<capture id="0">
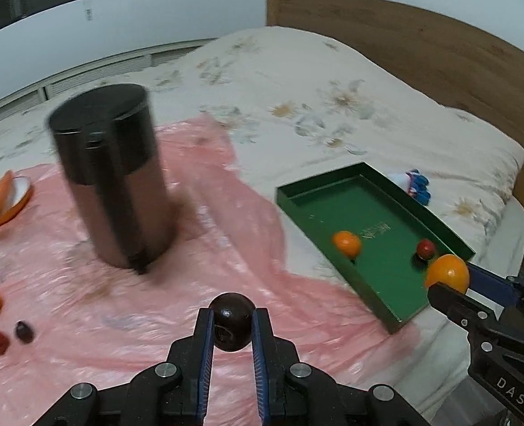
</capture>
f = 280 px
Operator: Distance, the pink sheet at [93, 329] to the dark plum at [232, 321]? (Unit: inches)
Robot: 10.2 in.
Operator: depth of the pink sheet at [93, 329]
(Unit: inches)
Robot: 10.4 in.
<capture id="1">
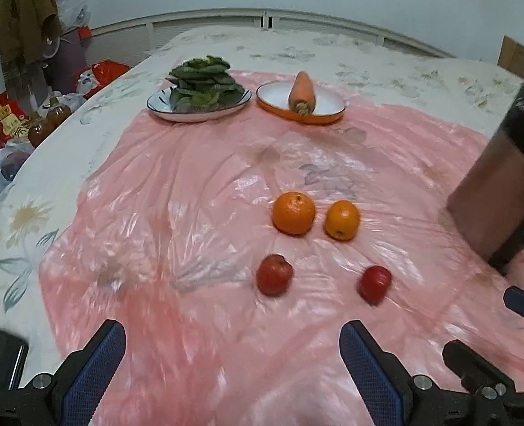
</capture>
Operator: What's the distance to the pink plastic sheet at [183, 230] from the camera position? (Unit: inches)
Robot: 10.4 in.
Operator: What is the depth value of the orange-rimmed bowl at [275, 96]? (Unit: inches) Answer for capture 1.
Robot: 19.5 in.
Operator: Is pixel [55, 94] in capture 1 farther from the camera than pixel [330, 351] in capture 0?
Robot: Yes.
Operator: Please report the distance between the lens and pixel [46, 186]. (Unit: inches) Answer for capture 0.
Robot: 19.3 in.
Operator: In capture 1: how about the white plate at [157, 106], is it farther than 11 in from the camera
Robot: Yes.
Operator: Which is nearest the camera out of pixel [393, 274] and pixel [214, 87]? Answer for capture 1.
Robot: Pixel [393, 274].
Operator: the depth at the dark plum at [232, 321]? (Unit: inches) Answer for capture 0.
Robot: 4.3 in.
